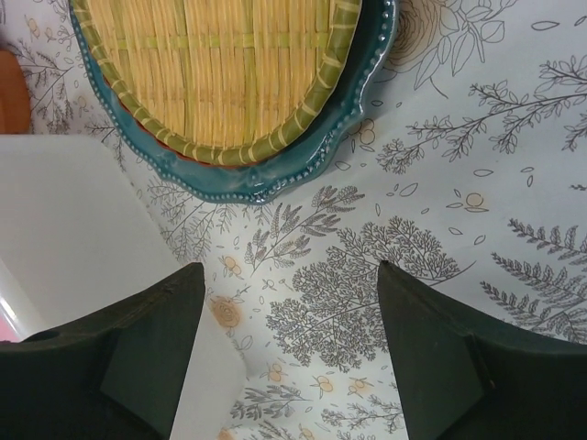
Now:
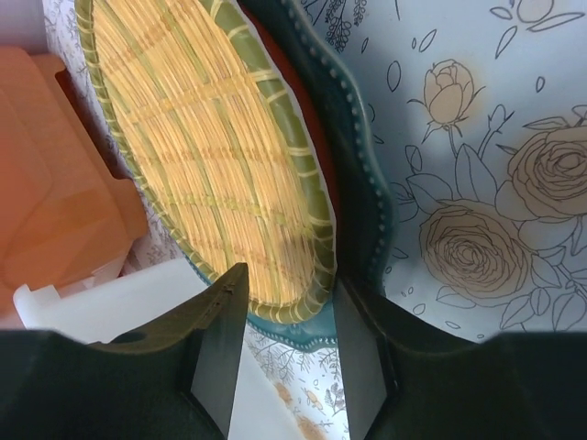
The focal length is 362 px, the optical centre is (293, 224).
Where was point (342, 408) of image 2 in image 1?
[264, 260]
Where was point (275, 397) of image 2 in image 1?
hidden
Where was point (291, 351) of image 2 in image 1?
[211, 213]
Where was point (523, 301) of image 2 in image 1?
[432, 54]
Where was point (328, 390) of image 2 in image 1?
[250, 242]
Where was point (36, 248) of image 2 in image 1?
out of view
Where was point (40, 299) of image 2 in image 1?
out of view
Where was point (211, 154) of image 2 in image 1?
out of view
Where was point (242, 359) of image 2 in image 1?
[152, 242]
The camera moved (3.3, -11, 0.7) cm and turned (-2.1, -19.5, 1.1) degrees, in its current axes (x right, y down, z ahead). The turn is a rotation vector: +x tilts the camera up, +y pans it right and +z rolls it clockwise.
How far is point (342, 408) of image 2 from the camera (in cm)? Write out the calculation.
In image 1: (264, 260)
Lens distortion: small
Corrected for the turn = (264, 260) rotated by (2.1, 19.5, -1.1) degrees = (390, 247)
Disparity in y = 247 - 408 = -161 px
Pixels from centre = 247 - 224 = 23 px
Depth = (focal length * move down - pixels from centre * move ahead) / disparity = (362 * (-11) - 23 * 0.7) / (-161) = (-3982 - 16.1) / (-161) = -3998.1 / (-161) = 24.8 cm
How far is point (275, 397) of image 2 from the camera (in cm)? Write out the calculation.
In image 1: hidden, so can't triangulate
Estimated depth: about 30.7 cm
